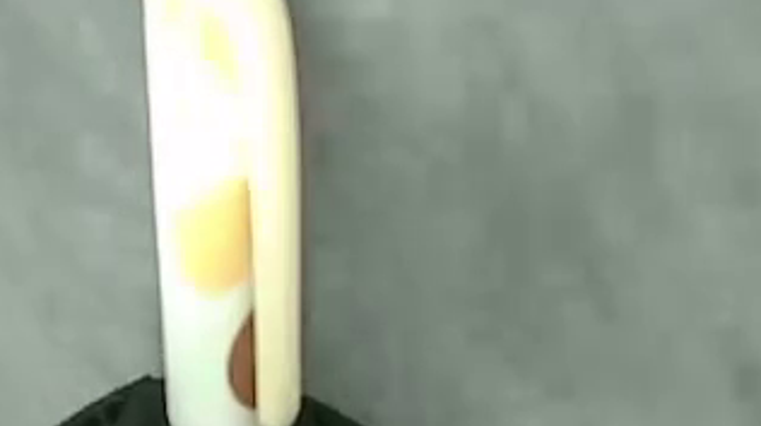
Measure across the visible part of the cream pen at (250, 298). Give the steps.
True size: about 1.4 cm
Edge pixels: (163, 304), (300, 296)
Size in the image = sqrt((300 - 163)^2 + (304 - 296)^2) = 137 px
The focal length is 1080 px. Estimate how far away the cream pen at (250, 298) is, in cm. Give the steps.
Depth = focal length * true size / size in the image = 1080 * 1.4 / 137 = 11.0 cm
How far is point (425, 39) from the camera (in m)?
0.104
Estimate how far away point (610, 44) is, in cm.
10.4
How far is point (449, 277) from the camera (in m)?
0.116
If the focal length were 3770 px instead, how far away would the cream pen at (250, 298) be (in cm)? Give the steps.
Depth = focal length * true size / size in the image = 3770 * 1.4 / 137 = 38.5 cm
